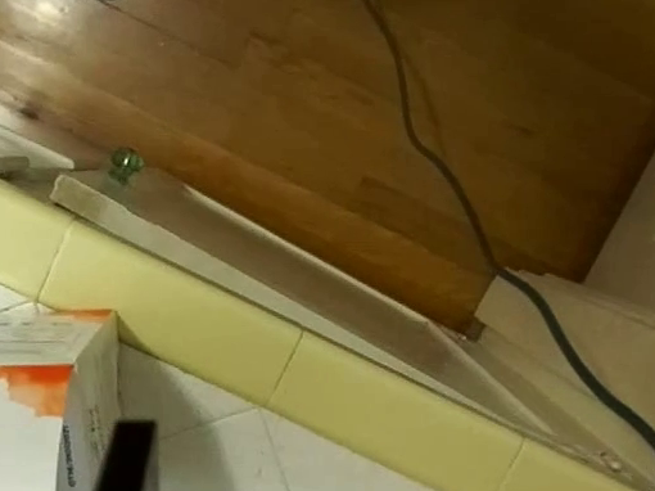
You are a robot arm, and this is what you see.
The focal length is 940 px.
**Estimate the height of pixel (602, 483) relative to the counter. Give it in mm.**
0

